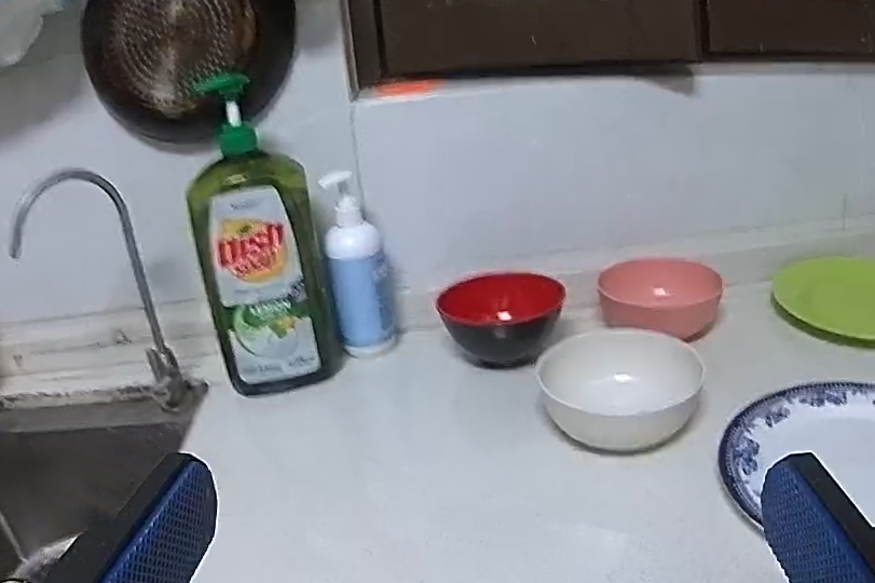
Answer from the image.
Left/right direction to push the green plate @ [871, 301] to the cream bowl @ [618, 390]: left.
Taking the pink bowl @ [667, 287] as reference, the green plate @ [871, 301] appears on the right side in the photo.
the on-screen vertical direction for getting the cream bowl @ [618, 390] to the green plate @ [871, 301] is up
